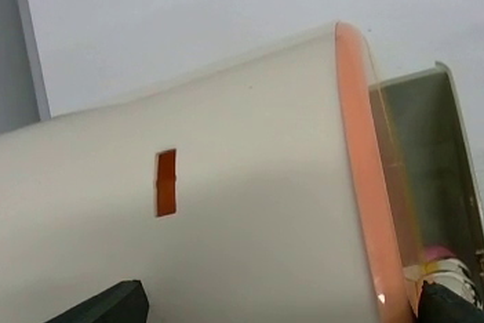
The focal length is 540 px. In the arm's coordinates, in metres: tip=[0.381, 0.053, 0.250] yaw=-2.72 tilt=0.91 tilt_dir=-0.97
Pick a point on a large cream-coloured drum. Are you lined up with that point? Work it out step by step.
Large cream-coloured drum: at (236, 188)
Spot straight below the gripper: (277, 296)
Offset right in the image: about -0.010 m
Offset up in the image: about 0.030 m
Image right, in the arm's axes = (cos(yaw), sin(yaw)) = (cos(-2.72), sin(-2.72)) = (-0.912, -0.409)
Image up, in the arm's axes = (-sin(yaw), cos(yaw)) = (0.409, -0.912)
Move = offset right * image right + offset up * image up = -0.010 * (-0.912, -0.409) + 0.030 * (0.409, -0.912) = (0.021, -0.023) m
Target = tip + move = (0.381, 0.053) + (0.021, -0.023) = (0.402, 0.030) m
Length of the move = sqrt(0.021^2 + (-0.023)^2) = 0.031 m
Lined up (within 0.02 m)? 0.031 >= 0.02, so no
